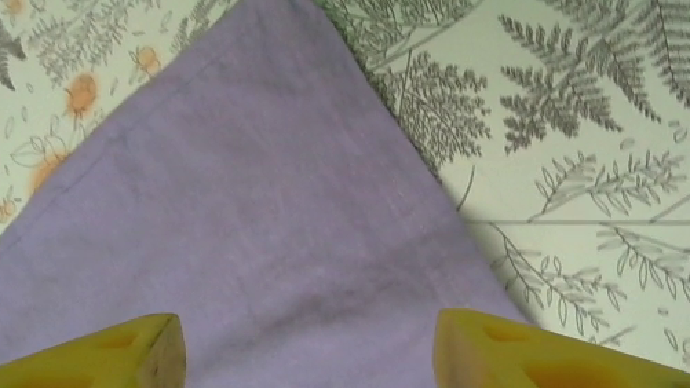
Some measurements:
<question>Spatially speaking, is the fabric located at (251, 200) on the right-hand side of the gripper?
Options: Yes | No</question>
<answer>No</answer>
<question>After a forward step of 9 cm, would the gripper's fingertips sit short of the fabric located at (251, 200)?
Options: No | Yes</question>
<answer>Yes</answer>
